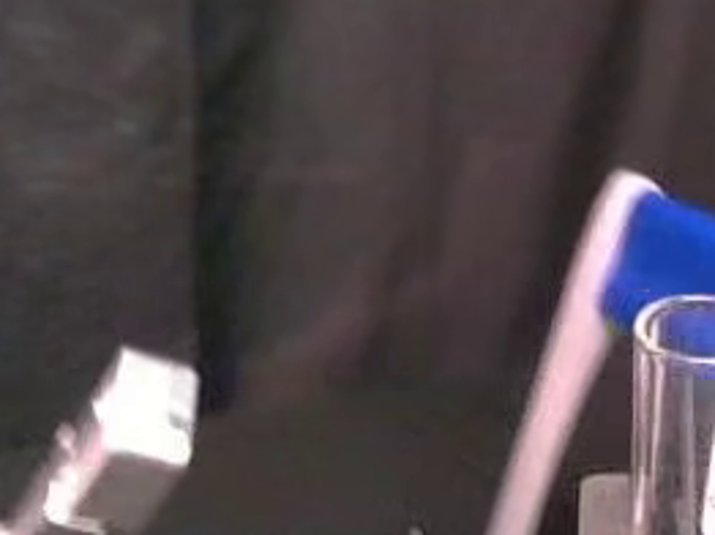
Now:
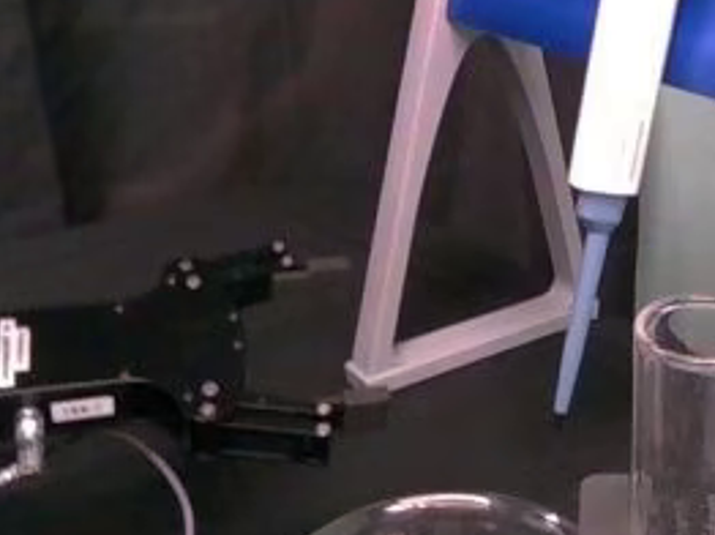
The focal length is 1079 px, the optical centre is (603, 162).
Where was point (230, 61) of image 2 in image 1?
[369, 270]
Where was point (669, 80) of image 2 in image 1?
out of view
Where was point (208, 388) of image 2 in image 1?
out of view
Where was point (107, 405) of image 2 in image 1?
out of view
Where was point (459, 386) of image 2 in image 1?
out of view
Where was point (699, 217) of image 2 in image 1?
out of view
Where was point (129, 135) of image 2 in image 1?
[267, 333]
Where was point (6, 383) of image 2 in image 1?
out of view
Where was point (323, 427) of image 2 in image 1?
out of view
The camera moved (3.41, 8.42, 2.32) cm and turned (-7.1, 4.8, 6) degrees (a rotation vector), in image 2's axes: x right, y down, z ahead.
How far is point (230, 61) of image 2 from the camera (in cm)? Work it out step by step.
In image 1: (369, 270)
Lens distortion: small
Without the rotation = (369, 270) rotated by (7.1, -4.8, -6) degrees = (280, 166)
Disparity in y = 166 − 61 = 105 px
Pixels from centre = 166 − 162 = 4 px
Depth = (focal length × move down − pixels from centre × move ahead) / disparity = (1079 × 8.42 − 4 × 2.32) / 105 = (9085.18 − 9.28) / 105 = 9075.9 / 105 = 86.4 cm
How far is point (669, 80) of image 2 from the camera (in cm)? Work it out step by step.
In image 1: out of view, so can't triangulate
Estimated depth ≈ 44.3 cm
